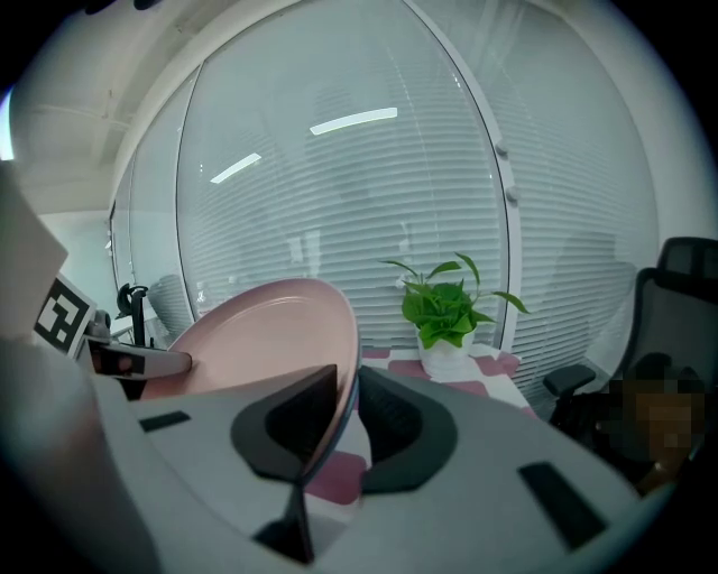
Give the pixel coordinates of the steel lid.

can't see any steel lid

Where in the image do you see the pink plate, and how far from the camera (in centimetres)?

[258, 336], 16.9 centimetres

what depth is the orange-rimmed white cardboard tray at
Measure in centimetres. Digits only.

not in this picture

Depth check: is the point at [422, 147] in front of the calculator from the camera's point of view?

not in this picture

